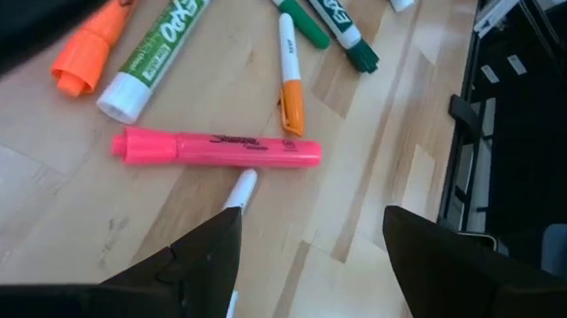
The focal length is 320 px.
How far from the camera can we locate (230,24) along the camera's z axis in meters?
0.205

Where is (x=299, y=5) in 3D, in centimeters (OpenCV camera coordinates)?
(1.1, -11.1, 23.1)

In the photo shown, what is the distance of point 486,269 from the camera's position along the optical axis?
6.3 cm

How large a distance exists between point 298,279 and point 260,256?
0.104ft

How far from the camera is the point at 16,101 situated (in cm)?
13.8

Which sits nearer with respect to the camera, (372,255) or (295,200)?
(295,200)

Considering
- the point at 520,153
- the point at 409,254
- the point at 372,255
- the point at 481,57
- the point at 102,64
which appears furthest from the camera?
the point at 520,153

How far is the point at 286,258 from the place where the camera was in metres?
0.200

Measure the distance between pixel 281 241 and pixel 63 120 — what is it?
5.26 inches

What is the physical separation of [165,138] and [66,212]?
0.178 ft

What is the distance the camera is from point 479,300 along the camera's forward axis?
6.2 cm

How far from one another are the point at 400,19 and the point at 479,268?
0.311 m

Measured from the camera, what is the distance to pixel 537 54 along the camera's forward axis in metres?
0.516

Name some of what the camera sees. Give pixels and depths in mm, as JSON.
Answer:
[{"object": "pink highlighter", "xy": [216, 149], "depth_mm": 171}, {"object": "green-and-white dry-erase marker", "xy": [158, 50], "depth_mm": 159}, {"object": "orange-capped white marker", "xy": [290, 77], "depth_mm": 215}]

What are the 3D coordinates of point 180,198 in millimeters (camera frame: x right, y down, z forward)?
(-55, 21, 170)

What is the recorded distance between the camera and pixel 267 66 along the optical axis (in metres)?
0.217

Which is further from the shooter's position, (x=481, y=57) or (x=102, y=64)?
(x=481, y=57)

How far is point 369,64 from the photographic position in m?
0.258
